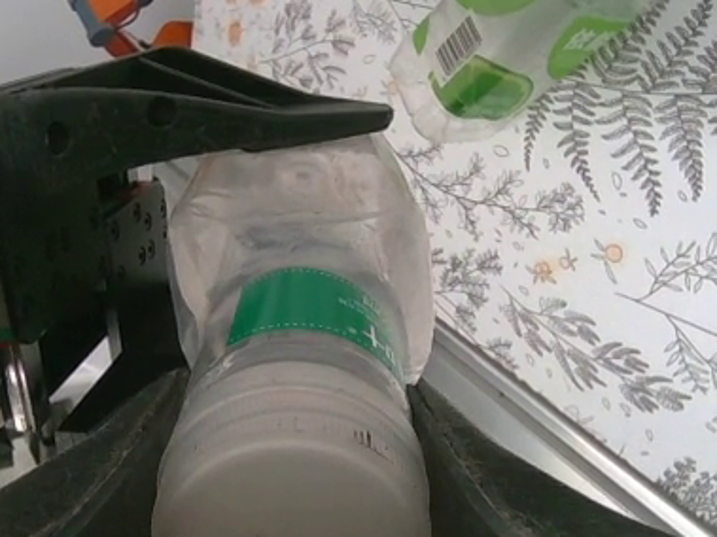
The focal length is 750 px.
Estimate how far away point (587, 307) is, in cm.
36.0
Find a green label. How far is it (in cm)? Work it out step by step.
Pixel: (292, 297)
Endpoints: (241, 300), (392, 330)
Apparent size = sqrt((392 - 241)^2 + (330 - 300)^2) = 154 px
Physical size: about 3.1 cm
Distance from the camera = focal length * physical size / apparent size = 750 * 3.1 / 154 = 15.1 cm
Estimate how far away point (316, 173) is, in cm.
19.2
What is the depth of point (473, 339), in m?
0.427
